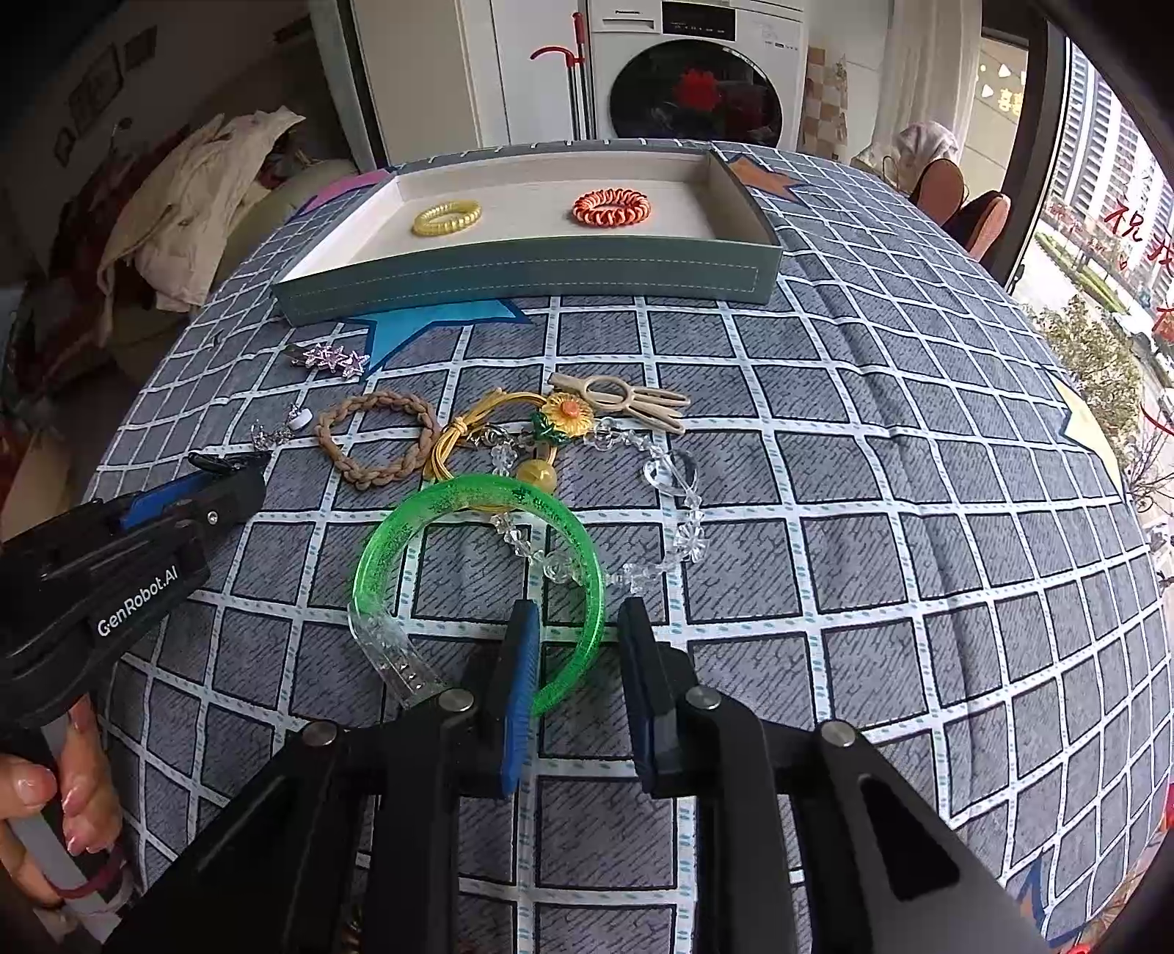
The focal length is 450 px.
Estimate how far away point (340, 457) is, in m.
0.17
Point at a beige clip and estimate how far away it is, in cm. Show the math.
Location: (654, 405)
Opposite edges: (549, 380), (681, 414)
Size in pixels = sqrt((681 - 549)^2 + (414 - 380)^2) = 136 px
Actual size: about 5.3 cm
Distance from the camera = focal length * actual size / size in pixels = 450 * 5.3 / 136 = 17.5 cm
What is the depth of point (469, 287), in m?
0.21
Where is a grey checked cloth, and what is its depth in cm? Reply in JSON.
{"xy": [923, 568], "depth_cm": 12.6}
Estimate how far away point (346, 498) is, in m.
0.16
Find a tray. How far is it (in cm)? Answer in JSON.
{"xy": [706, 240], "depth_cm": 18.0}
